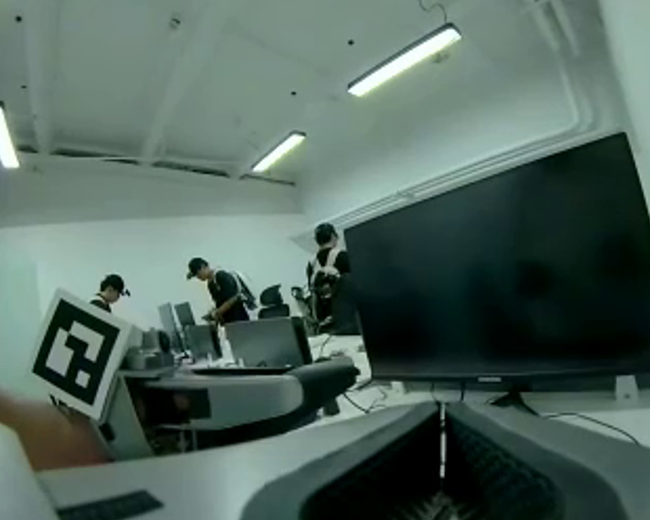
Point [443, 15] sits 237 cm from the camera.
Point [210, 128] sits 427 cm from the camera.
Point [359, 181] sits 444 cm from the camera.
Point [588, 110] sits 201 cm from the camera.
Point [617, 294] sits 31 cm from the camera.
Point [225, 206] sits 520 cm from the camera.
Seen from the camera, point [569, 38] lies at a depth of 183 cm.
